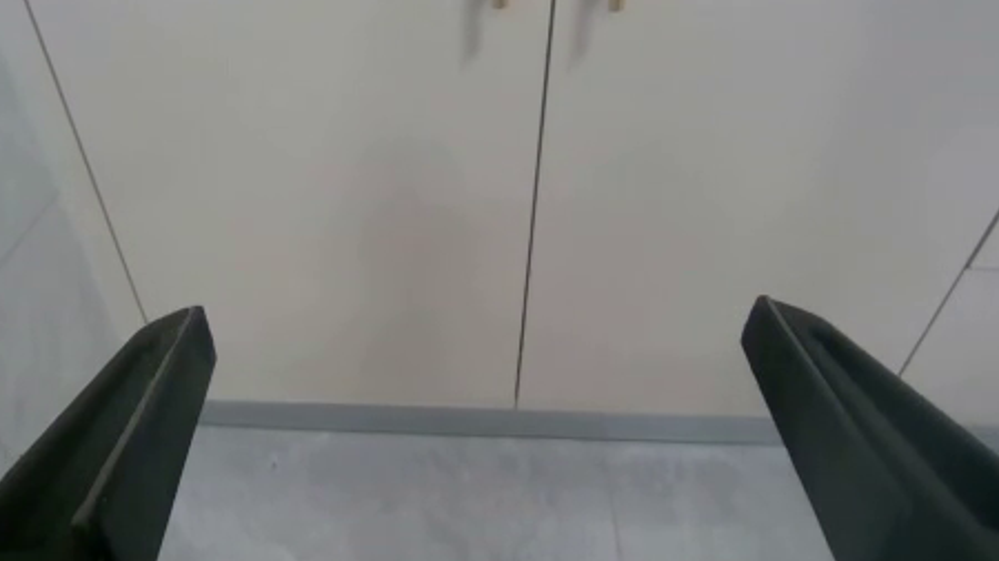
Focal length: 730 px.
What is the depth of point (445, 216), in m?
0.696
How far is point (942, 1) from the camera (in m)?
0.544
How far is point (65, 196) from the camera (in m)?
0.686
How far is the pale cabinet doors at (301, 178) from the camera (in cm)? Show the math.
Physical span ≈ 40.1 cm
Endpoints: (96, 178), (529, 178)
Span in the image = 529 - 96 = 433 px
Distance = focal length · physical span / span in the image = 730 · 40.1 / 433 = 67.6 cm
